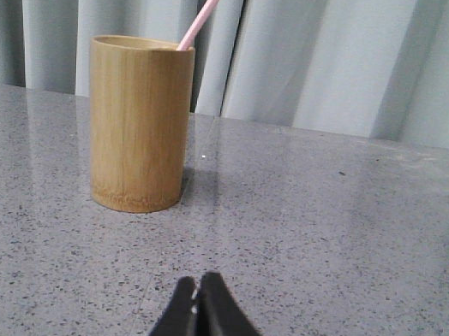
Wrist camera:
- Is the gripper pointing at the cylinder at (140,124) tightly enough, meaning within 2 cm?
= Nope.
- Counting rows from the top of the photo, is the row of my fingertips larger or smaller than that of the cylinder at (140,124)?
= Larger.
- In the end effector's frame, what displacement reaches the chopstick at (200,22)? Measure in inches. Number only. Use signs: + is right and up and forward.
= -0.1, 3.1, 10.4
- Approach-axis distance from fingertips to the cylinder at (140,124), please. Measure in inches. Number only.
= 8.2
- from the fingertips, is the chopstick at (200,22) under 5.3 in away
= Nope.
